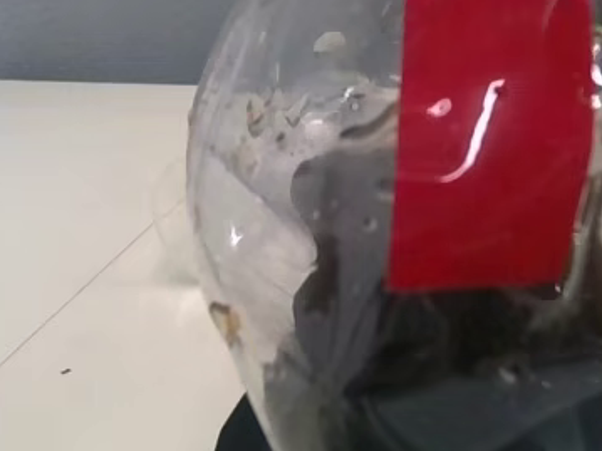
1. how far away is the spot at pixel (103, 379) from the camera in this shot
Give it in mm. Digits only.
278
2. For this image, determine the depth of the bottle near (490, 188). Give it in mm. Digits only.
88
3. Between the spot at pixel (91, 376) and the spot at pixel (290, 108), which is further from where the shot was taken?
spot at pixel (91, 376)
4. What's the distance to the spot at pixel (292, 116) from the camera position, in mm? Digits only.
117
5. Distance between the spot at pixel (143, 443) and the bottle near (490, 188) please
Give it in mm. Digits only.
195
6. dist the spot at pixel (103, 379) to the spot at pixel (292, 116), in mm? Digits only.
197
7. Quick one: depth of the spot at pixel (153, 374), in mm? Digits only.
279
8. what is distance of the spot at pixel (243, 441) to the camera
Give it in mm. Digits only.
72
